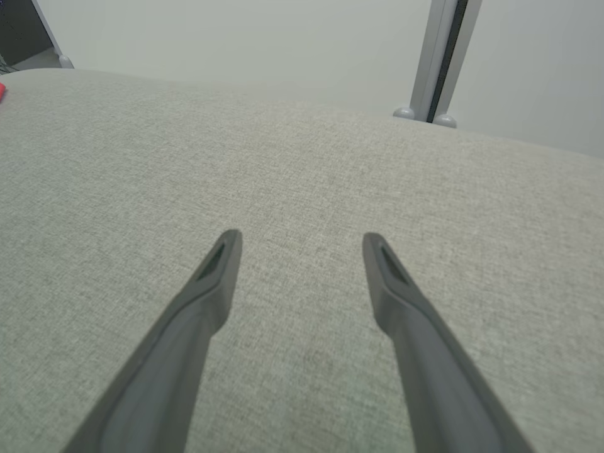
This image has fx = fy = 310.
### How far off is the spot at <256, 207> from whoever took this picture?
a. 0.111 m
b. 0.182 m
b

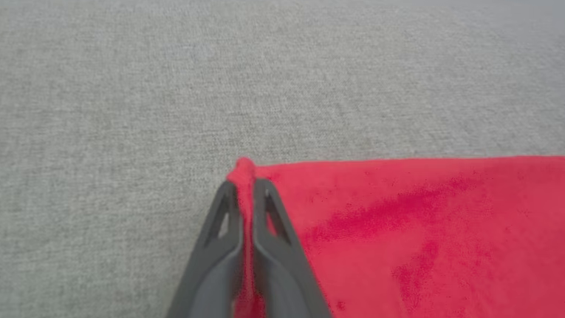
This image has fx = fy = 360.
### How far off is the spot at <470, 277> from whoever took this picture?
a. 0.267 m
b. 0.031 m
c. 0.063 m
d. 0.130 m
d

